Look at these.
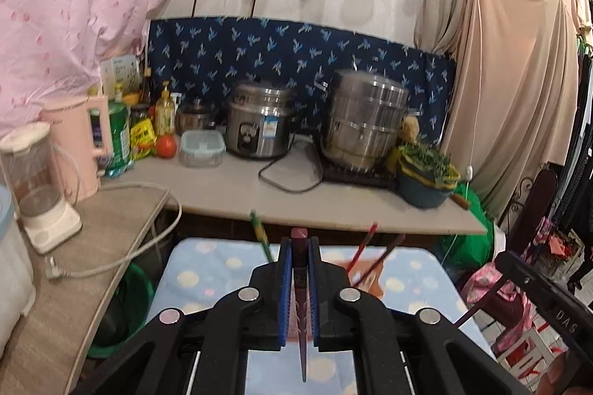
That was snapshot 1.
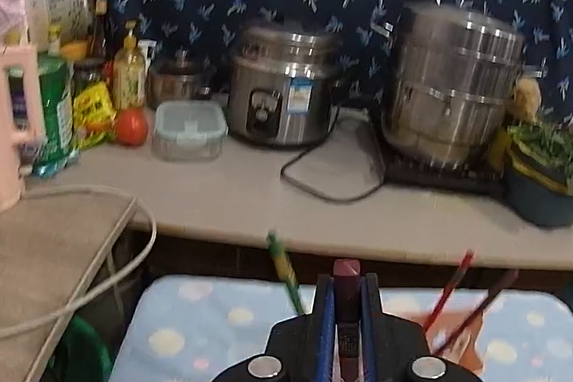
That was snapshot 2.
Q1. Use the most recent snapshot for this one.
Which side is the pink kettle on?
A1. left

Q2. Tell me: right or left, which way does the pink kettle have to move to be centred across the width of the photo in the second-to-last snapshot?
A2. right

